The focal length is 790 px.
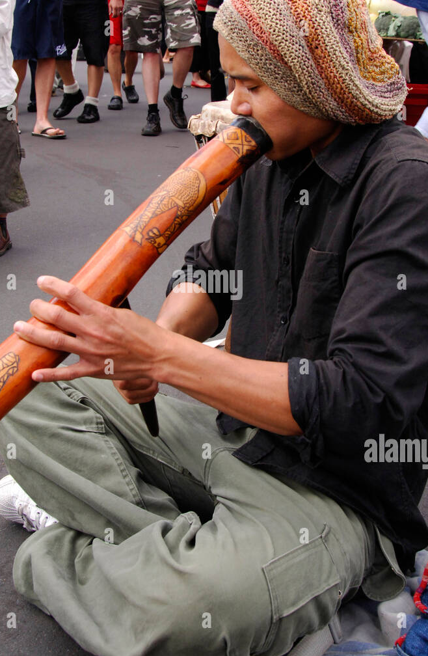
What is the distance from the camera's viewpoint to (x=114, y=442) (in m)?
1.90

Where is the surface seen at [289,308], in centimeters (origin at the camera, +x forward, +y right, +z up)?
(173, 17, 4)

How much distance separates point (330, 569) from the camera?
1541 mm

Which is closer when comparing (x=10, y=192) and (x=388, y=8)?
(x=10, y=192)

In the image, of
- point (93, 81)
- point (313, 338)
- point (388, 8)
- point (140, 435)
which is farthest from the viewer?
point (93, 81)

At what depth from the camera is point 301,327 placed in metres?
1.67

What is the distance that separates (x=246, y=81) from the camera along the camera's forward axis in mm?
1540

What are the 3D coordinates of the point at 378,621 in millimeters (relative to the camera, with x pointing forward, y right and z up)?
(1806, 374, -664)

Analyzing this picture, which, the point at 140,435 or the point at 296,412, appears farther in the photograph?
the point at 140,435

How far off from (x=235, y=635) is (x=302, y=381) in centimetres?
48

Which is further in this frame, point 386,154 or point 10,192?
point 10,192

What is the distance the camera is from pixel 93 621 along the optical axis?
1.60m

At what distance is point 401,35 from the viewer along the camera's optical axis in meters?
5.73

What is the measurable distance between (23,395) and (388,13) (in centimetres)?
555

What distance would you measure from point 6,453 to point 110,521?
0.31 metres

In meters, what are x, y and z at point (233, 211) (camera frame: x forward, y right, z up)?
(1.97, 0.05, 0.29)

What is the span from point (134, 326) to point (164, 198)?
30 cm

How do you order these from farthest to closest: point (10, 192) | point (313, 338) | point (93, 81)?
point (93, 81) > point (10, 192) > point (313, 338)

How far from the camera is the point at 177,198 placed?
1.55 metres

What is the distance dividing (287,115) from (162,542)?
87cm

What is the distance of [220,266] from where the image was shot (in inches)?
79.1

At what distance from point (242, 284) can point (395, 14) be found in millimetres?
4900

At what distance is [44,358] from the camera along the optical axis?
4.60ft
